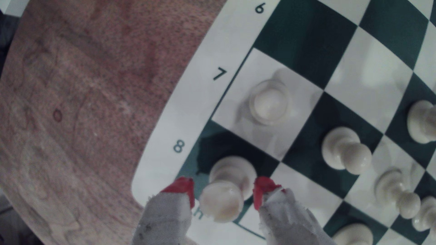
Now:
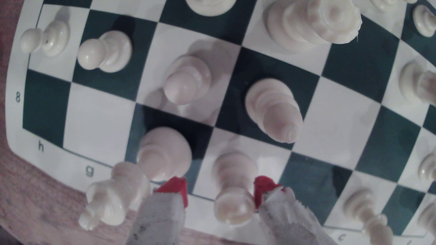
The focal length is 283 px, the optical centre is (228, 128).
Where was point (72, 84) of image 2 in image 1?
[281, 164]
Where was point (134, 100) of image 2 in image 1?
[343, 198]
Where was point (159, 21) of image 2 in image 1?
[385, 134]
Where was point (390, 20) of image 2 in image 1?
out of view
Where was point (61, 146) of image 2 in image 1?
[235, 221]
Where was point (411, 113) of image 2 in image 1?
out of view
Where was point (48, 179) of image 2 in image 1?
out of view
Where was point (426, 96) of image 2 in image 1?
out of view
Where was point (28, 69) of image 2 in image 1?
[211, 121]
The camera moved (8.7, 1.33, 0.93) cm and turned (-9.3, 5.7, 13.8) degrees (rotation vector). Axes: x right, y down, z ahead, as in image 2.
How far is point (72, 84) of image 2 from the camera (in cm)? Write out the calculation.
In image 1: (281, 164)
Lens distortion: too large to triangulate
Depth by eye ≈ 11.4 cm
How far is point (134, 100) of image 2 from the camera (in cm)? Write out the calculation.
In image 1: (343, 198)
Lens distortion: too large to triangulate
Depth by eye ≈ 11.7 cm
